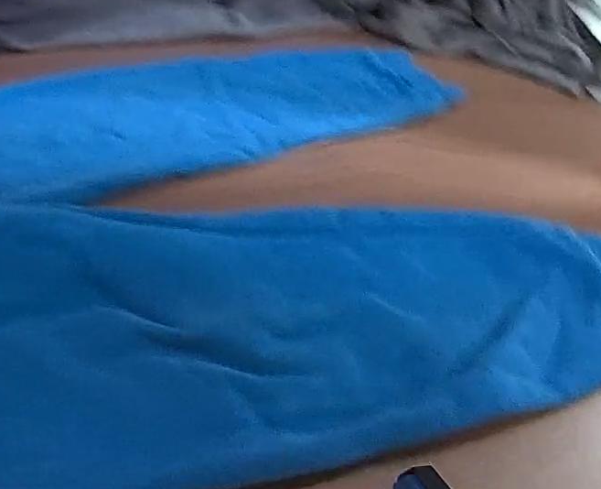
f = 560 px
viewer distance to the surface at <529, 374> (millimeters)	233
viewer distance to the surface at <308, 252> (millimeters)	276
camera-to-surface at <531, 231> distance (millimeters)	306
